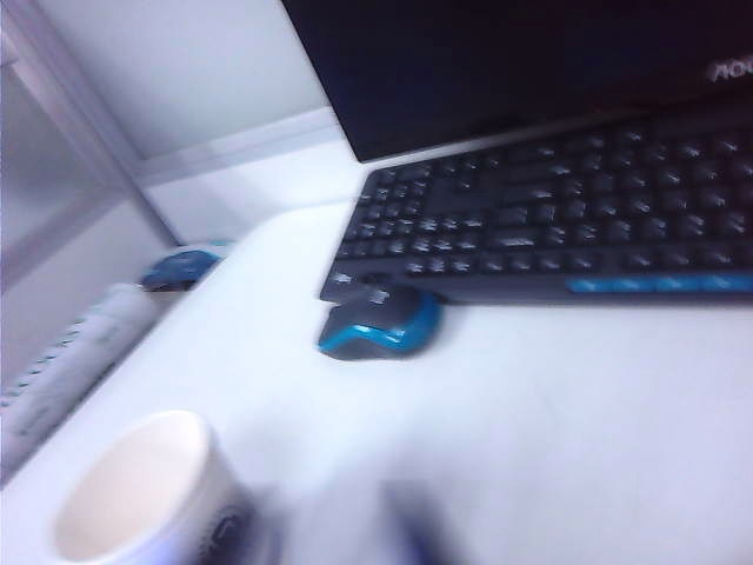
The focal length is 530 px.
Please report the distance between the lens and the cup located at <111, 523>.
9 inches

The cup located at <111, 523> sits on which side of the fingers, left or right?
left

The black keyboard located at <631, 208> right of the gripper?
yes

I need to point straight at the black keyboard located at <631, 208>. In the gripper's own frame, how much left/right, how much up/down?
6 inches right, then 2 inches down

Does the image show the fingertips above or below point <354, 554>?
above

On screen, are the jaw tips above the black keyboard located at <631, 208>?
no

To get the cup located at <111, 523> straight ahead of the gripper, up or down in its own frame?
down

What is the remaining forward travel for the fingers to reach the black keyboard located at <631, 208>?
9 inches

